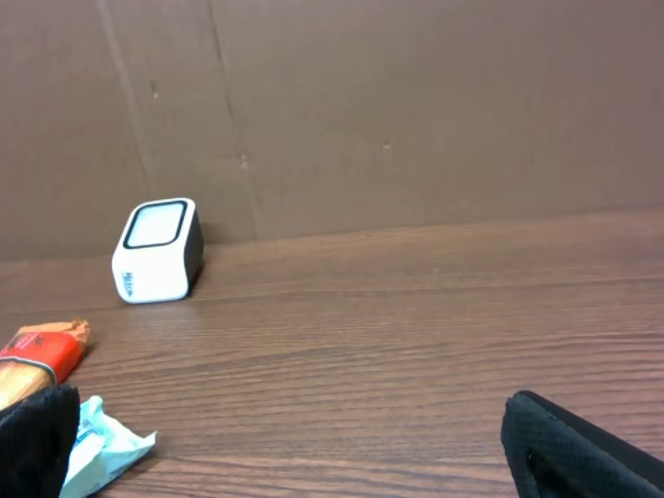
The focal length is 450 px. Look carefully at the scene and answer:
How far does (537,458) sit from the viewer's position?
0.281 ft

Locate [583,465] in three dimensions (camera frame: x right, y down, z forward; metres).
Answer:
(0.039, 0.034, 0.074)

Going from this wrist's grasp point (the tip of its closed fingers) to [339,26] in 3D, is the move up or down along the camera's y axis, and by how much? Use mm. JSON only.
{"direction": "up", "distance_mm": 299}

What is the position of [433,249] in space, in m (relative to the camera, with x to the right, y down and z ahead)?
(0.122, 0.001, 0.562)

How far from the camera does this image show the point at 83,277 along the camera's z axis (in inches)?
24.15

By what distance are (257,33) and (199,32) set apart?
0.245 feet

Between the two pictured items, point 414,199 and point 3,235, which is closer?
point 414,199

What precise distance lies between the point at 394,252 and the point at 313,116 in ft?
0.668

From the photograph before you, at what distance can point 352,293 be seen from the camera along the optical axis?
19.26 inches

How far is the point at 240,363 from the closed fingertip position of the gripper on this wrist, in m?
0.325

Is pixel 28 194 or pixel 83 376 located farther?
pixel 28 194

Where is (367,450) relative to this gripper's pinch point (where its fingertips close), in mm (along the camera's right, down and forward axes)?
(32, 102, 212)

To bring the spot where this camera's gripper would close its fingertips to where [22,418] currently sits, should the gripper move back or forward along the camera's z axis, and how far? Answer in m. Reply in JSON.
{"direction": "back", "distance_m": 0.022}

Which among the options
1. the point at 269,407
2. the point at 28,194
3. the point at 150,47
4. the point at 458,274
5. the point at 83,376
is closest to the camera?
the point at 269,407

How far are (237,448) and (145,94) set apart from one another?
479mm

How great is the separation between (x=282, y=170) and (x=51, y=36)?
1.164 feet

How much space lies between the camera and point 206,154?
2.016ft

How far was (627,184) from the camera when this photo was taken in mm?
591

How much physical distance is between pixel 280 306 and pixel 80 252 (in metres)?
0.419

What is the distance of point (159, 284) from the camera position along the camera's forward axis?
0.513 metres

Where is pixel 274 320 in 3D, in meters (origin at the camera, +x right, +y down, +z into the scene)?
(-0.060, 0.073, 0.460)

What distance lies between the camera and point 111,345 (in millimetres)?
450

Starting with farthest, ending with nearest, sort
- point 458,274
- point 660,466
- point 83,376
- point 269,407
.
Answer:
1. point 458,274
2. point 83,376
3. point 269,407
4. point 660,466

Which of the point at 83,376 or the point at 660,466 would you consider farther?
the point at 83,376

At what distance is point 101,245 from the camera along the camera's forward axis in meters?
0.692

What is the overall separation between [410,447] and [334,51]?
1.465ft

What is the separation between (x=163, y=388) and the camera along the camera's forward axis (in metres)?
0.383
